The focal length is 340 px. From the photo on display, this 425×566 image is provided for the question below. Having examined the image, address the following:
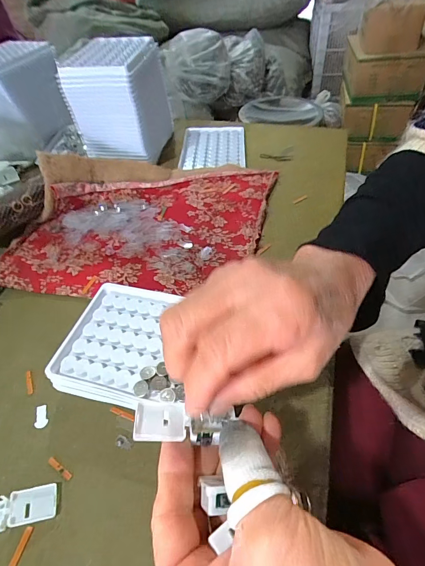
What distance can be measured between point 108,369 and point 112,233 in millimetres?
183

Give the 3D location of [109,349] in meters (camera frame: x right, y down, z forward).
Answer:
(-0.081, 0.052, 0.269)

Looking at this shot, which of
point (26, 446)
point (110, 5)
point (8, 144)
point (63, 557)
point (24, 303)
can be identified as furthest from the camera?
point (110, 5)

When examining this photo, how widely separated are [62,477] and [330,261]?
230 mm

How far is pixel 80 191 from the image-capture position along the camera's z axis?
422 mm

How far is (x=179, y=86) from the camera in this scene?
1.473 metres

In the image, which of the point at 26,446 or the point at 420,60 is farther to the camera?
the point at 420,60

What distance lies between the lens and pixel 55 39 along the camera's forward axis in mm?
2190

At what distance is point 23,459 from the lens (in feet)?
0.798

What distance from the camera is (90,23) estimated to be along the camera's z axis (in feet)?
6.748

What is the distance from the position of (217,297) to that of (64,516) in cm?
17.9

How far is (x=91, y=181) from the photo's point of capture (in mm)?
436

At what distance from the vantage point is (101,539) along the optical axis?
0.208m

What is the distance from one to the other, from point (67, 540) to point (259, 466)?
5.76 inches

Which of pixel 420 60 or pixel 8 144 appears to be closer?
pixel 8 144

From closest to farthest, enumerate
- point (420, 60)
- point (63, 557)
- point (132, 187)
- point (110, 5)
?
1. point (63, 557)
2. point (132, 187)
3. point (420, 60)
4. point (110, 5)

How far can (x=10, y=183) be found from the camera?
0.492 metres

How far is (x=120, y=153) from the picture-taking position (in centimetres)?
48.2

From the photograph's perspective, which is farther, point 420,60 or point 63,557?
point 420,60

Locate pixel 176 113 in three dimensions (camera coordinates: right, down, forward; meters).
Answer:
(-0.160, -0.756, 1.525)

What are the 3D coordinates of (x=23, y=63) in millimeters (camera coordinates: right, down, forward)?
(-273, -318, 495)

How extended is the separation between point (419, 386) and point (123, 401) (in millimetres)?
240

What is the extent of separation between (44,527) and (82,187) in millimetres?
347
